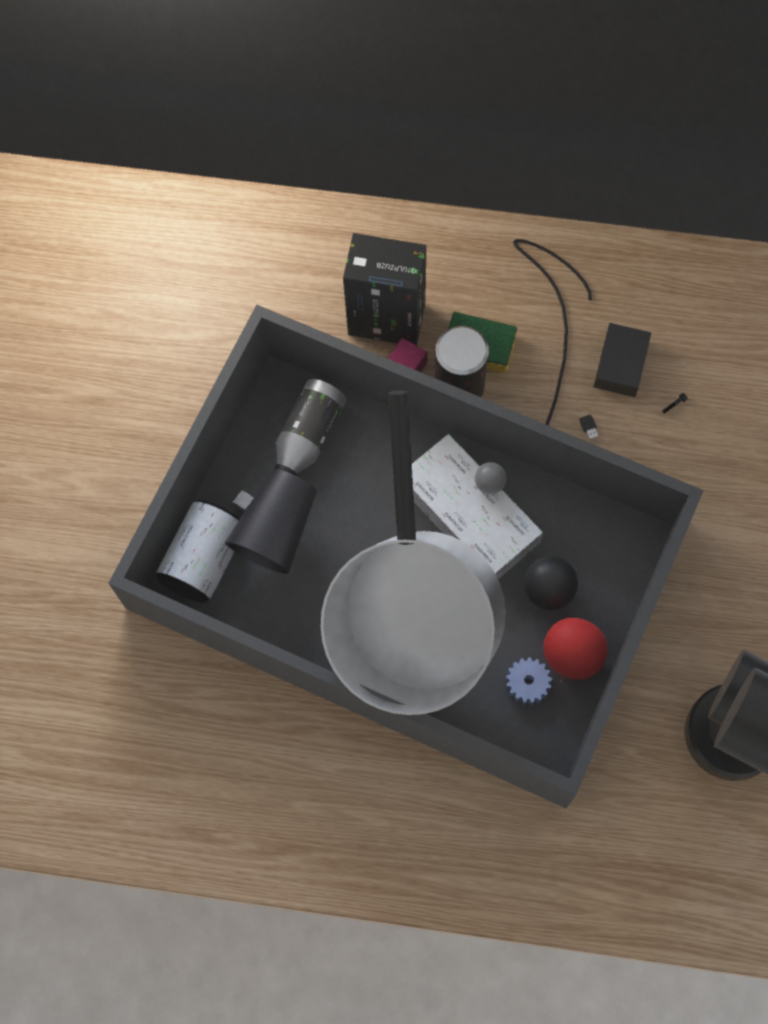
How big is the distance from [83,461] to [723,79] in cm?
96.4

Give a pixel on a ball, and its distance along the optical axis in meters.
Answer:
[490, 478], 1.909 meters

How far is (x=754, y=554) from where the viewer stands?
1.97 metres

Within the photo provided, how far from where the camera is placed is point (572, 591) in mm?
1898

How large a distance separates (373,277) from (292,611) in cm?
42.8

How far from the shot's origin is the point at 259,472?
2006 mm

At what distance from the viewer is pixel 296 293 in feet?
6.85

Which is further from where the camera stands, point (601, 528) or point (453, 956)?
point (453, 956)

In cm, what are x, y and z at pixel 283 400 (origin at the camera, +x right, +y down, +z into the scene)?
(-13.2, -14.6, 203.7)

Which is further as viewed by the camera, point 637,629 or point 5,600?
point 5,600

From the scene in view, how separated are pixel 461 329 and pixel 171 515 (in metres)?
0.43

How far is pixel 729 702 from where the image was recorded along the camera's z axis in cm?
168.0

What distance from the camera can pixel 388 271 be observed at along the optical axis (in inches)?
75.18

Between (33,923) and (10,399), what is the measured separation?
1.13 metres

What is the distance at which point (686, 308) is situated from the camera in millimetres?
2073

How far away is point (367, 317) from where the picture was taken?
78.84 inches

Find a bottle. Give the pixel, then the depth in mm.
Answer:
[308,426], 1965 mm

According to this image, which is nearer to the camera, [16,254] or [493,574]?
[493,574]

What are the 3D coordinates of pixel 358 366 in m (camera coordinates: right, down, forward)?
(-0.032, -0.183, 1.954)
